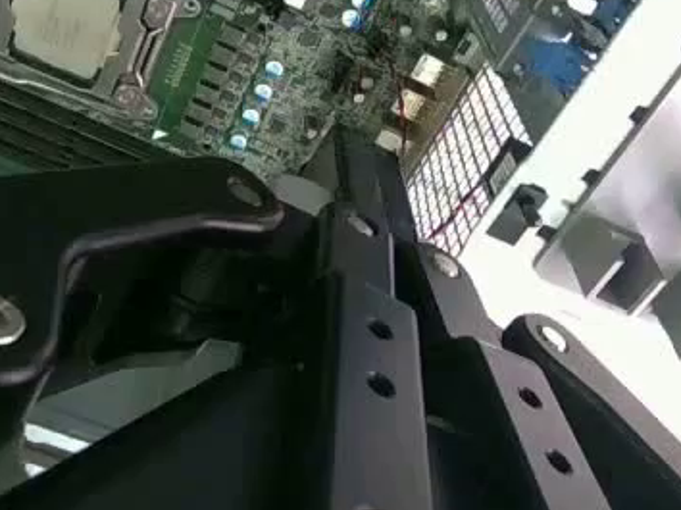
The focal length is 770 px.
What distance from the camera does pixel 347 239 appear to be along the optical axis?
4.67 inches

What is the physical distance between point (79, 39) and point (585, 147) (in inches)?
9.06

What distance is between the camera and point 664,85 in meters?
0.374

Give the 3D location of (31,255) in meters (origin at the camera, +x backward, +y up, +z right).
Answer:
(-0.082, 0.000, -0.034)

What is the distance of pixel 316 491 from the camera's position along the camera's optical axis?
6.9 cm

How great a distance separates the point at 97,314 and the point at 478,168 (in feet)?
0.629

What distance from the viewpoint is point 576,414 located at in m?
0.114

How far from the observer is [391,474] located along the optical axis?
0.075 meters

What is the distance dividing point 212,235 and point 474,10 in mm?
203

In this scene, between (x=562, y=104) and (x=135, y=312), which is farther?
(x=562, y=104)

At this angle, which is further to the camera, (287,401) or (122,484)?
(287,401)

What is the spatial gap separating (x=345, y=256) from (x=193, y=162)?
2.7 cm

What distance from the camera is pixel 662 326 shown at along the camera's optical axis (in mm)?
436

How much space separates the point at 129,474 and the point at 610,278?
14.91 inches

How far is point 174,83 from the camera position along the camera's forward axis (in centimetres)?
34.9

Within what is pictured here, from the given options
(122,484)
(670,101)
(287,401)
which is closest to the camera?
(122,484)

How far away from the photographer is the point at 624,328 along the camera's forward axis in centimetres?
46.2

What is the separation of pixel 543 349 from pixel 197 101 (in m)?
0.266

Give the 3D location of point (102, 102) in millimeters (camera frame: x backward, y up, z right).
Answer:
(-350, 72, -112)

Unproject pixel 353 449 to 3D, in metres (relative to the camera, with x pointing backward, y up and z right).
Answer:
(-0.075, -0.019, 0.001)

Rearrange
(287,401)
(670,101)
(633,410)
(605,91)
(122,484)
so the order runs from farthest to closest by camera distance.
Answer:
(670,101) → (605,91) → (633,410) → (287,401) → (122,484)

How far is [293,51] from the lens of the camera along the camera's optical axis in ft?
1.120

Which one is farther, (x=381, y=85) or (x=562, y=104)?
(x=381, y=85)
